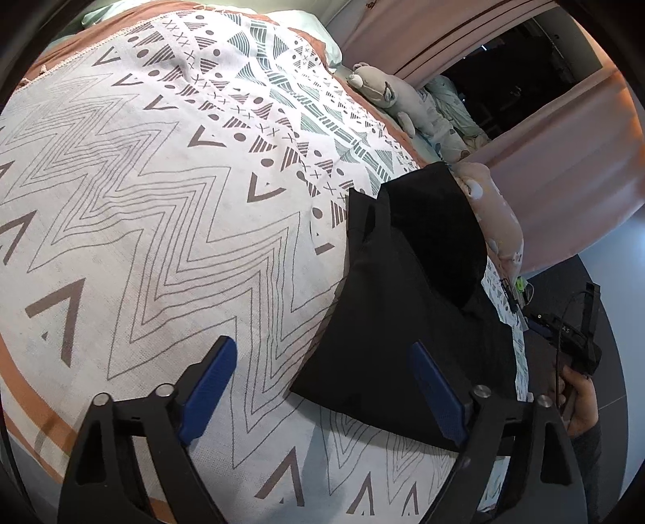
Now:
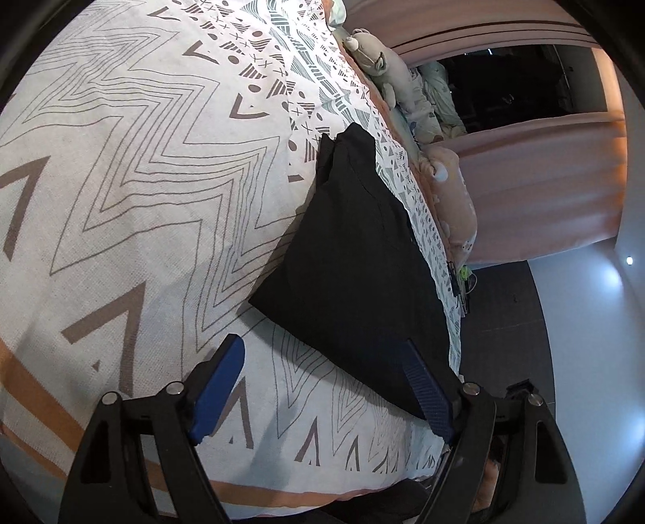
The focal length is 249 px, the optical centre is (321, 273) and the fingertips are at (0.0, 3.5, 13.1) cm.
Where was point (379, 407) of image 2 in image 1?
[438, 456]
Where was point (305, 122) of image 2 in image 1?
[327, 182]
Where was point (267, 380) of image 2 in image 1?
[316, 447]
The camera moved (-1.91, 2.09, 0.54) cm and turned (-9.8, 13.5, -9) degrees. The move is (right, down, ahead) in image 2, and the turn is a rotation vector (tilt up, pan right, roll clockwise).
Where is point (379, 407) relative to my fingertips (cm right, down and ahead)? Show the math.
Match in image 1: (438, 456)
Lens distortion: too large to triangulate
Depth by eye ≈ 26.0 cm
Right of the camera ≈ 7.0 cm
Down from the camera ≈ 16.0 cm
Offset = (right, down, depth) - fingertips = (7.0, 16.0, 26.0) - (0.0, 3.5, 13.1) = (7.0, 12.5, 12.9) cm
Between the fingers? no
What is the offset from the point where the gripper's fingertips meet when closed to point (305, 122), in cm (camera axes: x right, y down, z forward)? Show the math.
Match in image 1: (327, 182)
Lens distortion: too large to triangulate
Depth by eye ≈ 26.5 cm
Right of the camera ≈ -1.9 cm
Down from the camera ≈ -18.6 cm
Offset = (right, down, depth) - fingertips = (-1.9, -18.6, 26.5) - (0.0, 3.5, 13.1) = (-1.9, -22.1, 13.4) cm
Between the fingers? no
